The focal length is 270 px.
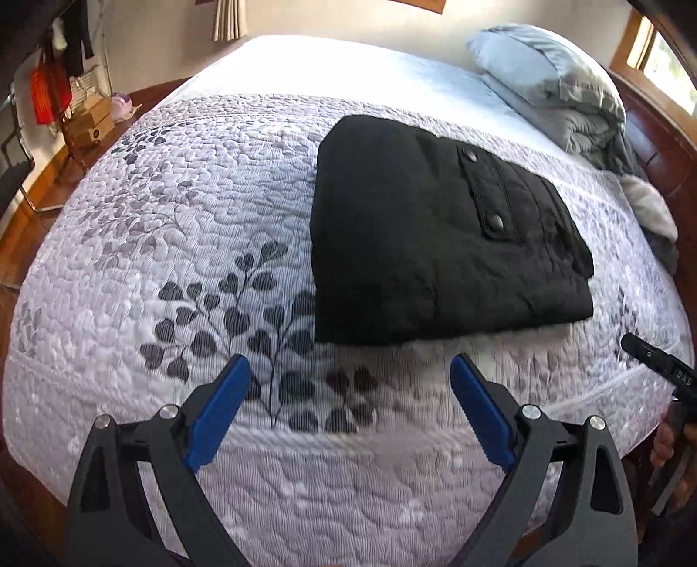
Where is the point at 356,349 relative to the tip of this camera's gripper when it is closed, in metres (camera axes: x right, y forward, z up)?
(0.004, 0.076, -0.011)

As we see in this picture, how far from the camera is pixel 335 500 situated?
15.2 cm

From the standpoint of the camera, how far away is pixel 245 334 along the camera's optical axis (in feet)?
0.647

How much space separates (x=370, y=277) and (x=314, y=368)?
0.087m

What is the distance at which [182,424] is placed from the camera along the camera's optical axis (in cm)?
6.6

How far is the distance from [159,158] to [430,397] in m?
0.468

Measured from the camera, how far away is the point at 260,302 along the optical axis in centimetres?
21.3

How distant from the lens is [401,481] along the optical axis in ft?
0.545

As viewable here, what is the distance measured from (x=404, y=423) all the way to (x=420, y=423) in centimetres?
1.4

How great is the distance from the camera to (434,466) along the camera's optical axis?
175mm

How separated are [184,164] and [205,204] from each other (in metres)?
0.114

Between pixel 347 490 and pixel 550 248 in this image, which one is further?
pixel 550 248

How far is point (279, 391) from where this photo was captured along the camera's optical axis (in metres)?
0.185

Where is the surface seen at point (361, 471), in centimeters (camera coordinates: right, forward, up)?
(0.8, 16.7, -13.5)

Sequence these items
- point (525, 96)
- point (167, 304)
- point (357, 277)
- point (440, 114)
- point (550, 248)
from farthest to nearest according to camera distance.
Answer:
1. point (525, 96)
2. point (440, 114)
3. point (550, 248)
4. point (167, 304)
5. point (357, 277)

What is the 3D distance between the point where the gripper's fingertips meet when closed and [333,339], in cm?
4.5

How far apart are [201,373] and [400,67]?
1.128m

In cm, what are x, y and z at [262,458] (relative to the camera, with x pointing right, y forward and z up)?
(-6.4, 16.0, -12.2)

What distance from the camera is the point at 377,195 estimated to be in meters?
0.188

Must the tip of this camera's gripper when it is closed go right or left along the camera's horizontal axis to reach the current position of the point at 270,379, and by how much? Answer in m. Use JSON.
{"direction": "left", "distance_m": 0.059}

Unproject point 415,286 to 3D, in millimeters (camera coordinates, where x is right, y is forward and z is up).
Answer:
(38, 155, 2)

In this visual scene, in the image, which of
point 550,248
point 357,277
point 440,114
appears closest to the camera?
point 357,277

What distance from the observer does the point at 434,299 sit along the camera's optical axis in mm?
156

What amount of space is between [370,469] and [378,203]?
0.195 metres

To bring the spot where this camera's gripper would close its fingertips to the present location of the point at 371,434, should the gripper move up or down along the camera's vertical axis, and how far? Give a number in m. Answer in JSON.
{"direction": "down", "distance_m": 0.074}

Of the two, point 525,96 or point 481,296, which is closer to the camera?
point 481,296
